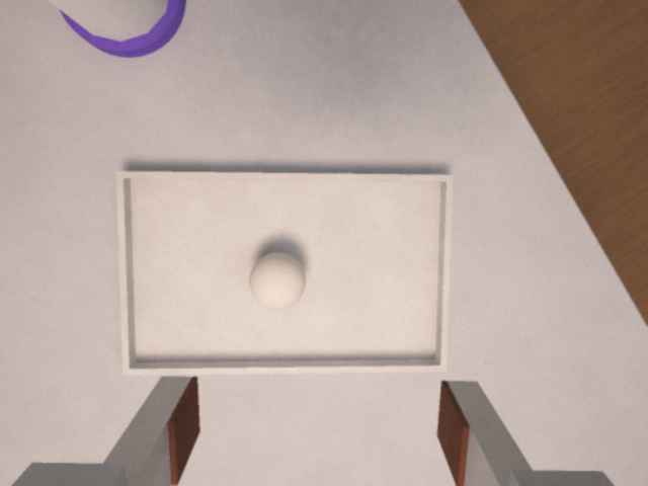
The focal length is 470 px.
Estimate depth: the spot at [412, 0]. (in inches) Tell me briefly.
Looking through the camera, the spot at [412, 0] is about 14.4 in away.
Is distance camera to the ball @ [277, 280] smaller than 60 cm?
yes
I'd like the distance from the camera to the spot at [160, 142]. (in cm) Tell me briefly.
The spot at [160, 142] is at a depth of 36.5 cm.
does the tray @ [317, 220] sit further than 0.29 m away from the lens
yes
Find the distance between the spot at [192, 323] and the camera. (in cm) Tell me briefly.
The spot at [192, 323] lies at roughly 37.6 cm from the camera.
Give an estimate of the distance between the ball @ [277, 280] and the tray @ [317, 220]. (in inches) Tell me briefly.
The actual distance between the ball @ [277, 280] and the tray @ [317, 220] is close to 2.6 in.
